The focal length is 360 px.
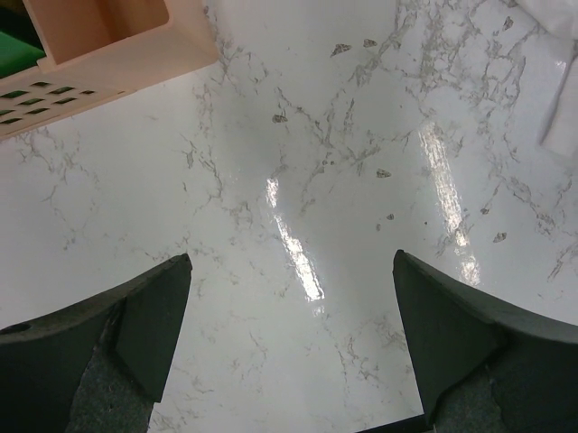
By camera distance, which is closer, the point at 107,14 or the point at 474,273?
the point at 107,14

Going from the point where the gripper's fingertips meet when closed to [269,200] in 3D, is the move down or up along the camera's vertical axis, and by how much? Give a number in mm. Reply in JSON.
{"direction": "up", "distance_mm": 32}

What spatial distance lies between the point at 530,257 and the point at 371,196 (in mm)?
134

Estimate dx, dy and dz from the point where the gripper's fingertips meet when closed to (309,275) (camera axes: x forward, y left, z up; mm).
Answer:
(133, -14, -27)

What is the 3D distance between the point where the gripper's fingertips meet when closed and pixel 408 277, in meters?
0.048

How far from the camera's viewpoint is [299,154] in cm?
26.0

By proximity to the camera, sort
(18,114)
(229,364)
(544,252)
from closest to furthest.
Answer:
(18,114), (544,252), (229,364)

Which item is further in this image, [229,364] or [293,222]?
[229,364]

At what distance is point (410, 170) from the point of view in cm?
26.0

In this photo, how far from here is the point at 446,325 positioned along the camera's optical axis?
0.320 feet

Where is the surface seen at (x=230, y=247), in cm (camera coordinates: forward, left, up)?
(27.9, 5.0, -2.3)

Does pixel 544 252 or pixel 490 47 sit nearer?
pixel 490 47

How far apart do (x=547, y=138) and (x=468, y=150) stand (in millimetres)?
56

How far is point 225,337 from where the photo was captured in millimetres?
298

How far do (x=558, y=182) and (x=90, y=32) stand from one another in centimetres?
32.9

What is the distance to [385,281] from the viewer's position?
0.281 metres

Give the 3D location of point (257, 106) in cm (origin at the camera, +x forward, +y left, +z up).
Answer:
(25.2, 2.6, 7.9)

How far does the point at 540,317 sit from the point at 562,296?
254 millimetres

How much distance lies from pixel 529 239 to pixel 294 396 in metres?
0.232

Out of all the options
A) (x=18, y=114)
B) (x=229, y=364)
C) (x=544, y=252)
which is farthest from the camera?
(x=229, y=364)

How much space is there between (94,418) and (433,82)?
0.850ft

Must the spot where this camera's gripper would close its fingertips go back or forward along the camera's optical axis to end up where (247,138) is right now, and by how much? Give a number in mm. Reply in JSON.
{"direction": "forward", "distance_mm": 109}

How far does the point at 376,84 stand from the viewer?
246mm

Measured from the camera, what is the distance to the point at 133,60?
19.0 centimetres

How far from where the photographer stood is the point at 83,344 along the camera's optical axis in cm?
7.4

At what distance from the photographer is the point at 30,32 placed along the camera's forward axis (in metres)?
0.161

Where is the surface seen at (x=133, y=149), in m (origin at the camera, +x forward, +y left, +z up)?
(0.262, 0.120, 0.051)
